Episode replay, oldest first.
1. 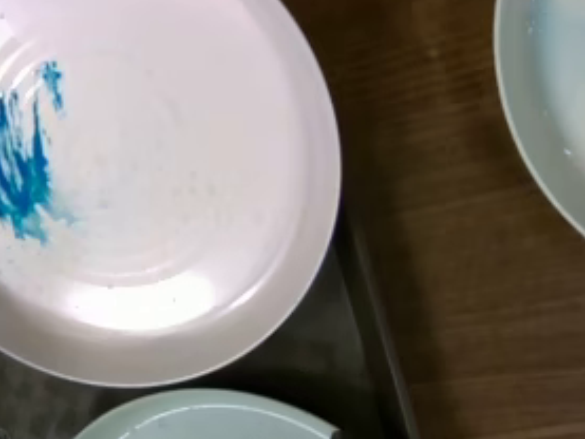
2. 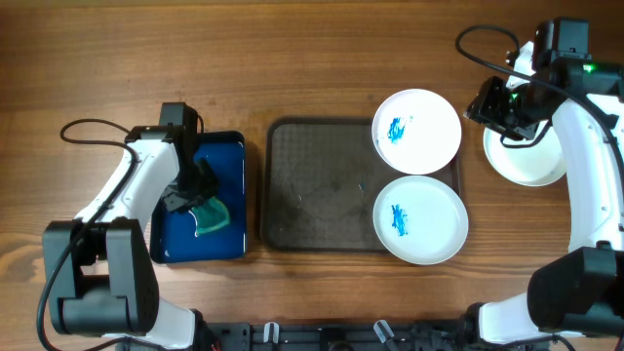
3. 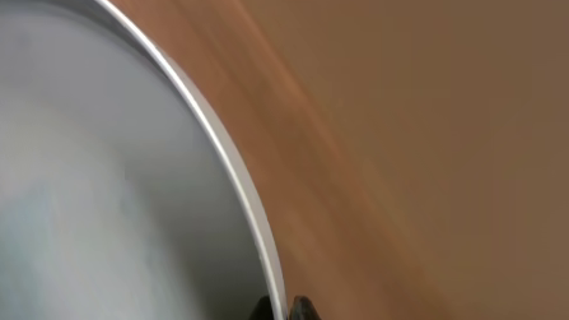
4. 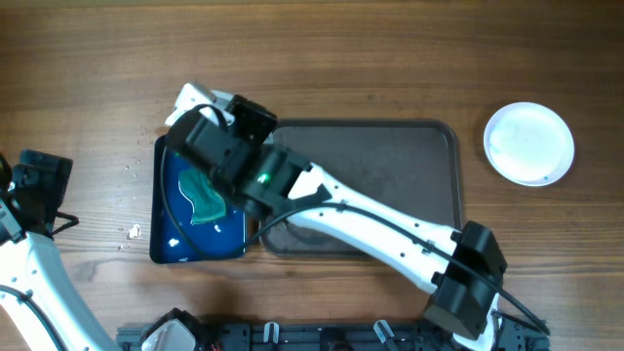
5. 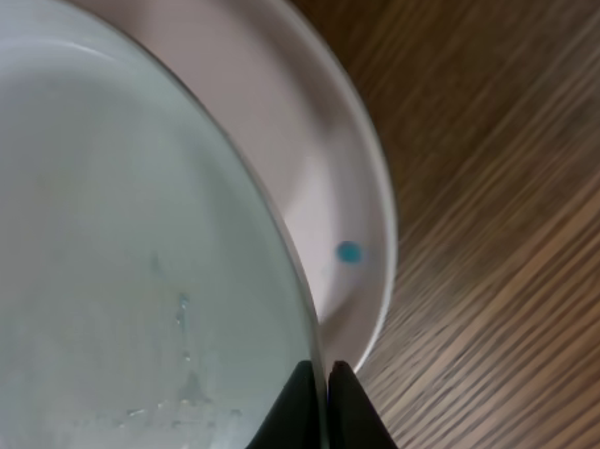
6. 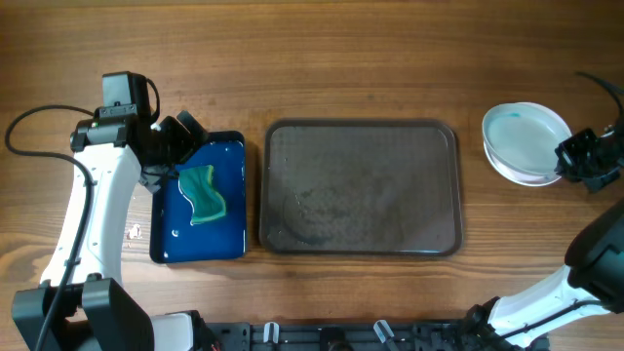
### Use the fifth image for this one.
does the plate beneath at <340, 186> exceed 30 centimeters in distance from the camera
no

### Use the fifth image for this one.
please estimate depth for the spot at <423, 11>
~11.1 centimeters

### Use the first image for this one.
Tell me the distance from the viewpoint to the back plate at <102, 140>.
~25.7 centimeters

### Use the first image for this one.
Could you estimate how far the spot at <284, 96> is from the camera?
~23.9 centimeters

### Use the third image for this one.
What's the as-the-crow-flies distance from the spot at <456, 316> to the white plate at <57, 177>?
~65.9 centimeters

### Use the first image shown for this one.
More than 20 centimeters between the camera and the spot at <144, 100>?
yes

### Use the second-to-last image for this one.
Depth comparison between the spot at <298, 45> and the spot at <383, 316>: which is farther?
the spot at <383, 316>

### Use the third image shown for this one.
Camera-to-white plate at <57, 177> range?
~13.2 centimeters

